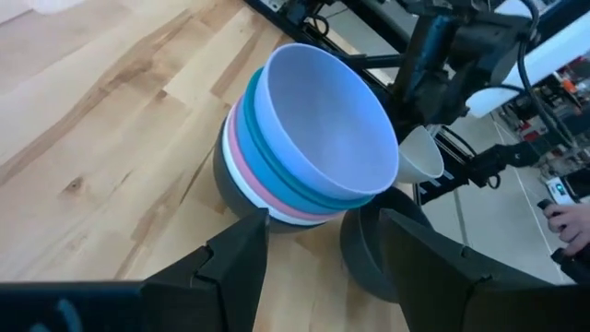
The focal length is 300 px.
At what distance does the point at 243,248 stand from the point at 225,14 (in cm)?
53.9

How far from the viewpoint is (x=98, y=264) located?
0.773ft

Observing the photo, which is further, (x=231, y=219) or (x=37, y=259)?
(x=231, y=219)

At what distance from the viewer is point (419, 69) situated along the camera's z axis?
40.2 centimetres

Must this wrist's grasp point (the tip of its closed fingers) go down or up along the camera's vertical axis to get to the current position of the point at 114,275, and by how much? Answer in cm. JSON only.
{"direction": "down", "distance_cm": 6.6}

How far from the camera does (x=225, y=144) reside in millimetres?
254

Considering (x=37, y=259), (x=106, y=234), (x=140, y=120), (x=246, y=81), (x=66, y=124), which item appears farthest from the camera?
(x=246, y=81)

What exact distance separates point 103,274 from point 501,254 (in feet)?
9.50

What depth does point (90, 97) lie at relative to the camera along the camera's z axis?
0.30 meters

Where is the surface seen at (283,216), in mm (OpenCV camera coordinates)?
(-12, 39, 248)

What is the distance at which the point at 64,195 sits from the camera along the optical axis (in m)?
0.25

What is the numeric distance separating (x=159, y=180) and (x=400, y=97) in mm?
331

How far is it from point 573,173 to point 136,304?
5.46 m

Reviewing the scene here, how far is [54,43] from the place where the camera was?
1.009ft

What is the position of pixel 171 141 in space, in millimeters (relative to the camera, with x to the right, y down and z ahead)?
(-140, -30, 328)

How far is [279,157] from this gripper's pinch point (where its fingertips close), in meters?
0.11

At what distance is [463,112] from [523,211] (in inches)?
142.20

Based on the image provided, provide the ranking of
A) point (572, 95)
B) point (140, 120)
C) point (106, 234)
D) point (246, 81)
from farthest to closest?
1. point (572, 95)
2. point (246, 81)
3. point (140, 120)
4. point (106, 234)

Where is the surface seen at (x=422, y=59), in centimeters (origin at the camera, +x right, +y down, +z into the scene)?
(16.7, -14.6, 39.6)

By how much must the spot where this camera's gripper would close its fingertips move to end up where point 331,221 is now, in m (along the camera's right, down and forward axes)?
(0.036, 0.053, 0.298)

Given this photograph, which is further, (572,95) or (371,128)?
(572,95)

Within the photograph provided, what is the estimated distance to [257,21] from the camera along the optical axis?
0.56 meters

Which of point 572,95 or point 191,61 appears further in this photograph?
point 572,95

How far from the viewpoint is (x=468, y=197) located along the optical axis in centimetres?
260.0

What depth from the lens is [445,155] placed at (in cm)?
74.9

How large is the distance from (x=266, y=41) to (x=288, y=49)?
323 millimetres

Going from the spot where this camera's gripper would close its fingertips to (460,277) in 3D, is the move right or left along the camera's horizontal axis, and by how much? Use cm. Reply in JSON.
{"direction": "right", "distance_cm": 2.3}
